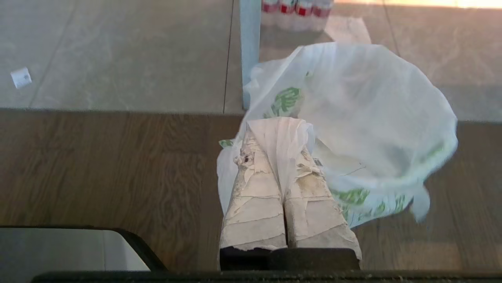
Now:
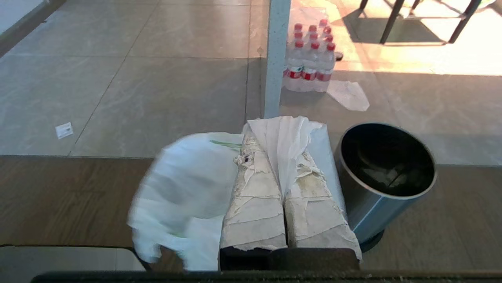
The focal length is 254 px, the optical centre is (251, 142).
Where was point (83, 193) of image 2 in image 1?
[50, 150]
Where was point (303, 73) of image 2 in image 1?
[297, 7]
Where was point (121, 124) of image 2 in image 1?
[87, 70]
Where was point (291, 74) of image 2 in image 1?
[283, 8]
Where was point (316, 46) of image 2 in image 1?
out of view
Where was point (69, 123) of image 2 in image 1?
[26, 69]
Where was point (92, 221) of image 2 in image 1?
[62, 181]
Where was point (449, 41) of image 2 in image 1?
out of view
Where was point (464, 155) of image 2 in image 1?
[471, 109]
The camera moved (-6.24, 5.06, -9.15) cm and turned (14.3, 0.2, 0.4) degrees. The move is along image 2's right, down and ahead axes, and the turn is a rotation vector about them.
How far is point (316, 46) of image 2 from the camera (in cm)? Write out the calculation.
Match in image 1: out of view, so can't triangulate
Depth by eye ≈ 100.7 cm
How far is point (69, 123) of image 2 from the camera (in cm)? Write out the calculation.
Match in image 1: (26, 69)
Lens distortion: small
With the camera's turn undone = (26, 69) rotated by (-14.3, -0.2, -0.4) degrees = (33, 136)
Disparity in x = 33 - 69 = -36 px
Pixels from centre = 33 - 251 = -218 px
Depth = (focal length · move right - pixels from centre · move ahead) / disparity = (254 · (-6.24) - (-218) · (-9.15)) / (-36) = (-1584.96 - 1994.7) / (-36) = -3579.66 / (-36) = 99.4 cm
